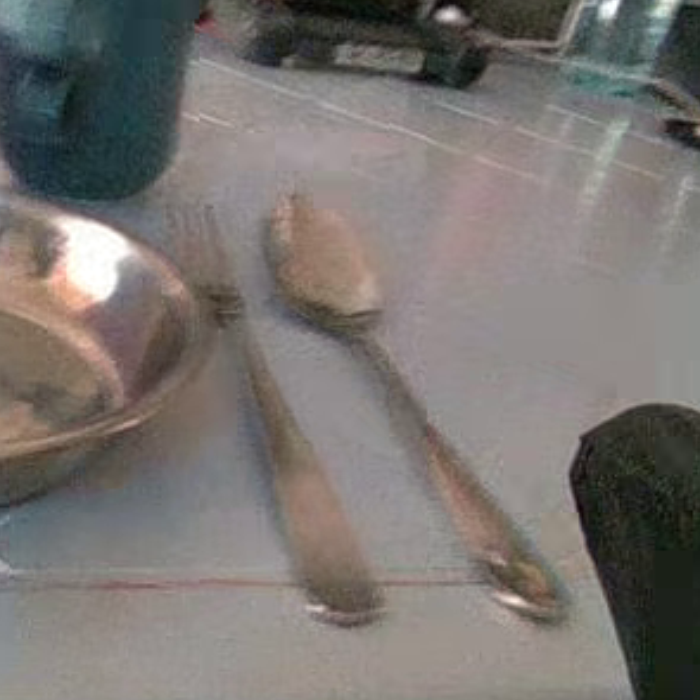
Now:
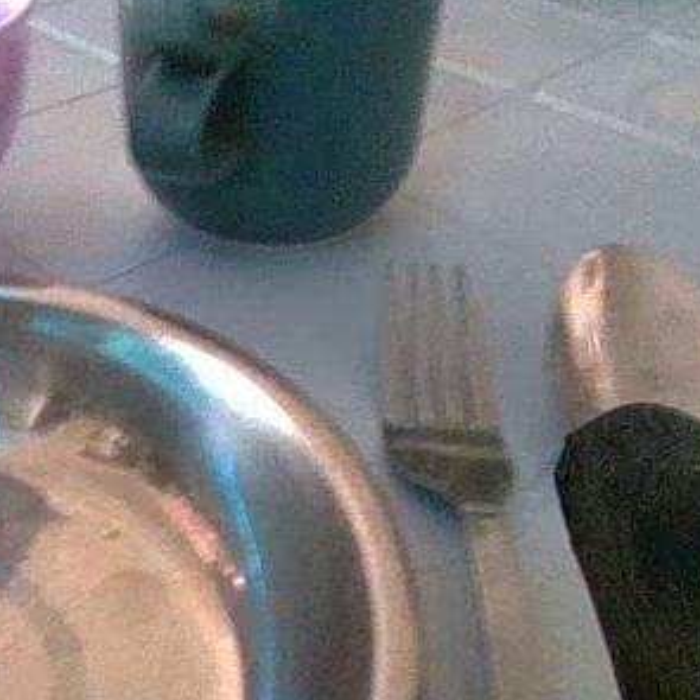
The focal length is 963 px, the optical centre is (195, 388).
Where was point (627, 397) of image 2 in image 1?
[304, 264]
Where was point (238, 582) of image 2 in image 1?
[109, 334]
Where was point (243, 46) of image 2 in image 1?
[81, 68]
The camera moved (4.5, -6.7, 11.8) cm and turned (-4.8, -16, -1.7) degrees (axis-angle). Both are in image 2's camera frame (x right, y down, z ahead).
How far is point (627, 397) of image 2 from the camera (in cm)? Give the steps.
In image 1: (304, 264)
Lens distortion: small
Corrected for the turn = (304, 264) rotated by (4.8, 16, 1.7) degrees = (603, 175)
Disparity in y = 175 - 397 = -222 px
Pixels from centre = 175 - 388 = -213 px
Depth = (focal length * move down - pixels from centre * move ahead) / disparity = (963 * (-6.7) - (-213) * 11.8) / (-222) = (-6452.1 - (-2513.4)) / (-222) = -3938.7 / (-222) = 17.7 cm
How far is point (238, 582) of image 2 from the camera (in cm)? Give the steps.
In image 1: (109, 334)
Lens distortion: small
Corrected for the turn = (109, 334) rotated by (4.8, 16, 1.7) degrees = (384, 252)
Disparity in y = 252 - 582 = -330 px
Pixels from centre = 252 - 388 = -136 px
Depth = (focal length * move down - pixels from centre * move ahead) / disparity = (963 * (-6.7) - (-136) * 11.8) / (-330) = (-6452.1 - (-1604.8)) / (-330) = -4847.3 / (-330) = 14.7 cm
